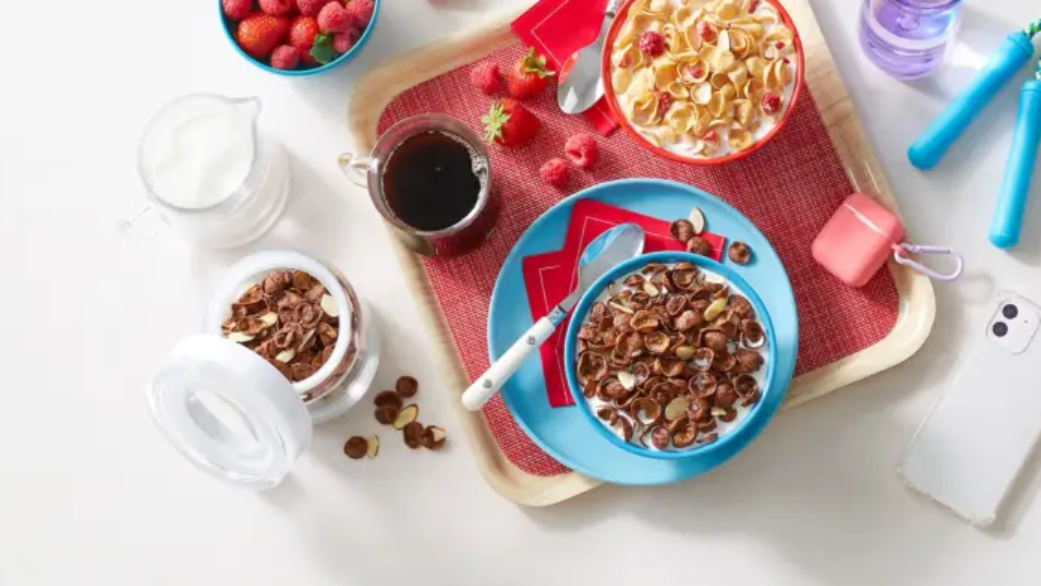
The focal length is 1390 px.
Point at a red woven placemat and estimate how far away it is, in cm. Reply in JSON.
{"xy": [746, 186], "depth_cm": 98.5}
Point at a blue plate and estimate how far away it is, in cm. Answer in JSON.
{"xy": [571, 418], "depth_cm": 96.3}
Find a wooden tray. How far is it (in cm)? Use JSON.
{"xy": [829, 110], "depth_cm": 98.8}
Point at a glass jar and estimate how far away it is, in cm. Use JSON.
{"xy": [252, 388], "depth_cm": 85.4}
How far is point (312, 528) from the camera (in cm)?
98.6
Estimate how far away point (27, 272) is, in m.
1.011
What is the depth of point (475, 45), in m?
0.997
